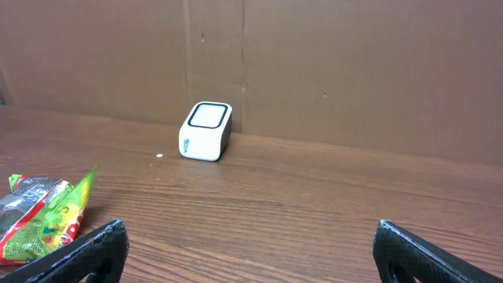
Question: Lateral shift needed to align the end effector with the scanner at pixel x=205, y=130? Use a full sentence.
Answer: With respect to the gripper tips, the lateral displacement of the scanner at pixel x=205, y=130 is 9.1 cm to the left.

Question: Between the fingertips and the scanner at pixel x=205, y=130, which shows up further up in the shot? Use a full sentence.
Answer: The scanner at pixel x=205, y=130 is further up in the shot.

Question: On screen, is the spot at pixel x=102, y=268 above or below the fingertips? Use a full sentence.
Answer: In the photo, the spot at pixel x=102, y=268 is below the fingertips.

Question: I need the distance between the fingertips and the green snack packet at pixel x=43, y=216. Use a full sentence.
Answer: The gap from the gripper tips to the green snack packet at pixel x=43, y=216 is around 33.0 cm.

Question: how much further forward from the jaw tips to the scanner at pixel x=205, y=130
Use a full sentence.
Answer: Moving straight along its axis, the tool tip reaches the level of the scanner at pixel x=205, y=130 after 40.2 cm.

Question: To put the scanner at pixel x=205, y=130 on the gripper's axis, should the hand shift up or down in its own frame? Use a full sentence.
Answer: In gripper coordinates, the vertical direction toward the scanner at pixel x=205, y=130 is down.

